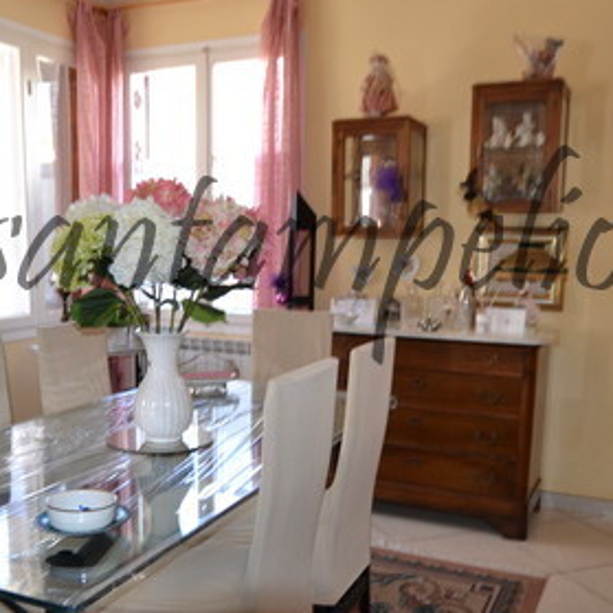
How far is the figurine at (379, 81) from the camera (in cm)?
343.3
